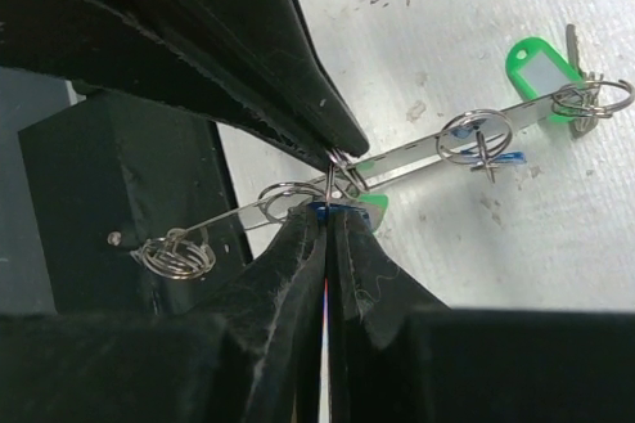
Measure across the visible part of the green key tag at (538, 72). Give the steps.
Actual span ≈ 2.4 cm
Edge pixels: (519, 92), (557, 54)
Apparent span = sqrt((557 - 519)^2 + (92 - 54)^2) = 54 px
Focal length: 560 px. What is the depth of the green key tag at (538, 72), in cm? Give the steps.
Distance from the camera = focal length * actual span / apparent span = 560 * 2.4 / 54 = 24.9 cm
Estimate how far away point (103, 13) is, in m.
0.089
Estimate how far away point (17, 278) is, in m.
0.350
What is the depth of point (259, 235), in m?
0.302
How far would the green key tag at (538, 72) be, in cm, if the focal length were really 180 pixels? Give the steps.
Distance from the camera = focal length * actual span / apparent span = 180 * 2.4 / 54 = 8.0 cm
